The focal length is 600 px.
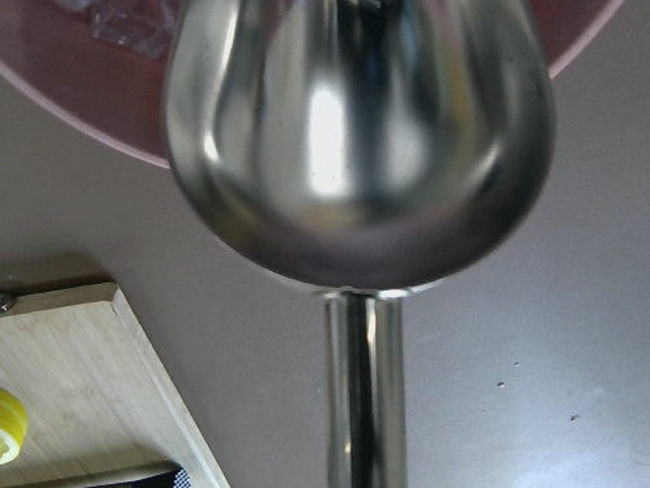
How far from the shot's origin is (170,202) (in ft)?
1.018

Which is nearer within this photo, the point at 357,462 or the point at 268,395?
the point at 357,462

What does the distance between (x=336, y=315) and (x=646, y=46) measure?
23.2 cm

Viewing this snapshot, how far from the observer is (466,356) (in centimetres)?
40.2

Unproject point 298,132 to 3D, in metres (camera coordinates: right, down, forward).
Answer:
(-0.005, -0.023, 0.123)

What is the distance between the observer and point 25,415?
15.25 inches

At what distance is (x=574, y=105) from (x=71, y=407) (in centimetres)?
34.6

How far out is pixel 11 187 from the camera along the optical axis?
0.299 metres

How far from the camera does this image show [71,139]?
28.4 centimetres

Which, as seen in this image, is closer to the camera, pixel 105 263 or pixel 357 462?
pixel 357 462

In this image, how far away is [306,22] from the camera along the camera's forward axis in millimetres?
125

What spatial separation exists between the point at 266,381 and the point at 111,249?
0.466ft

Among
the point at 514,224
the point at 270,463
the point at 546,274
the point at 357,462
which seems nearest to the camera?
the point at 357,462

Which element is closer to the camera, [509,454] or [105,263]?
[105,263]

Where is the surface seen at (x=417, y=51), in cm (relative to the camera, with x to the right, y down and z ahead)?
(1.9, -4.0, 12.5)

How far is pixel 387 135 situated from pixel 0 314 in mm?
296

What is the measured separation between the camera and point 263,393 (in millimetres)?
416

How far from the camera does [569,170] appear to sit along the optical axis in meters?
0.311

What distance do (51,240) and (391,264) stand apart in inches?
10.13

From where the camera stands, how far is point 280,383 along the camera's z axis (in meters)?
0.411

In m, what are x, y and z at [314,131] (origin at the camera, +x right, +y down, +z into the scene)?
(-0.002, -0.023, 0.122)

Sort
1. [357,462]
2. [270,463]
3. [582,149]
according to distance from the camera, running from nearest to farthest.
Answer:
[357,462]
[582,149]
[270,463]

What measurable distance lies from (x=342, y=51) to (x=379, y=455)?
79mm
